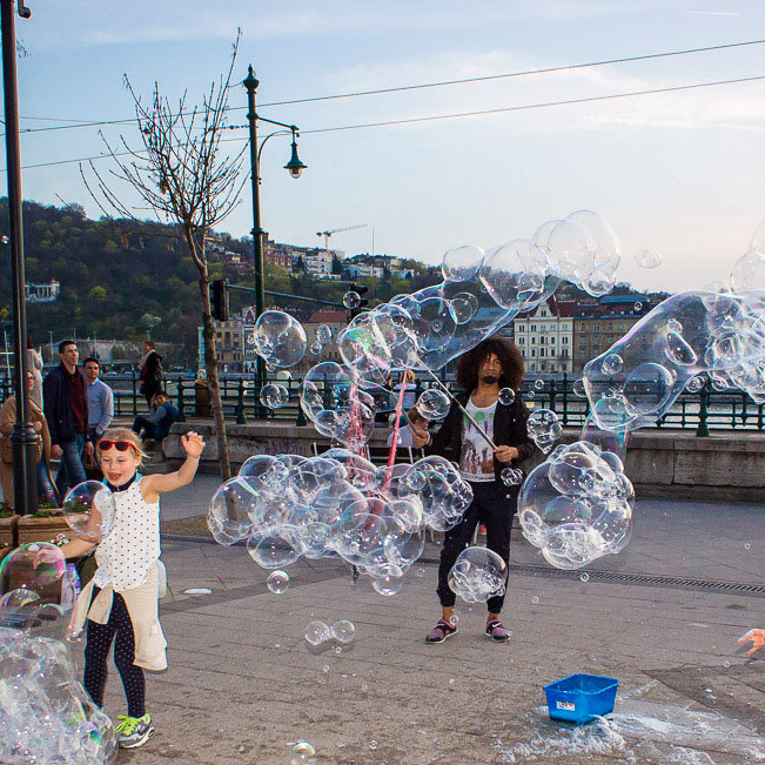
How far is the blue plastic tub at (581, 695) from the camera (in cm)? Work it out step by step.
Edge pixels: (543, 688), (617, 688)
Actual size ≈ 32.8 cm
Apparent size = 617 - 543 = 74 px
Focal length ≈ 990 px
Distance from the camera = focal length · actual size / apparent size = 990 · 32.8 / 74 = 438.8 cm
